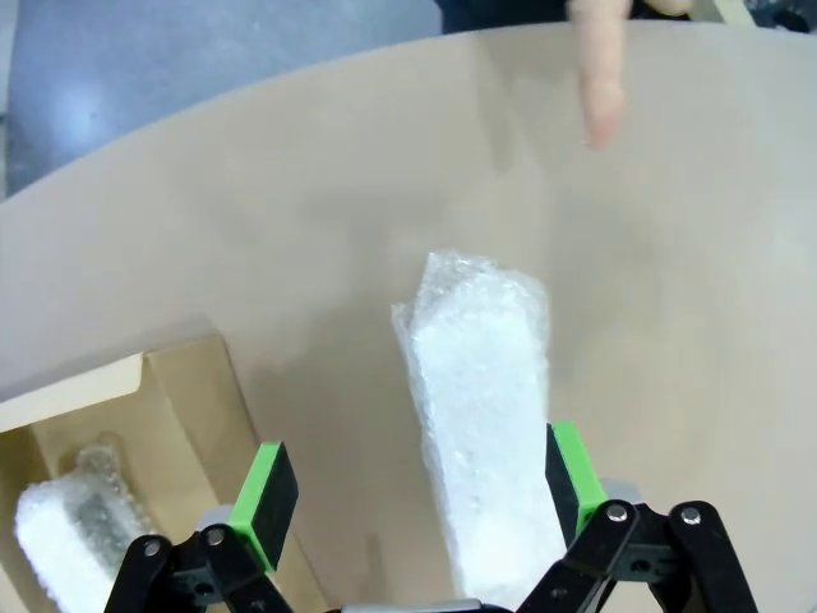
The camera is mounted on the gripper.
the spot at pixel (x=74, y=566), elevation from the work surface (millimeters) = 78
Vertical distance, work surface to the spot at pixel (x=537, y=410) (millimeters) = 78
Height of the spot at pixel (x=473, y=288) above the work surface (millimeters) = 75
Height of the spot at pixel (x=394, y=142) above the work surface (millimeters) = 0
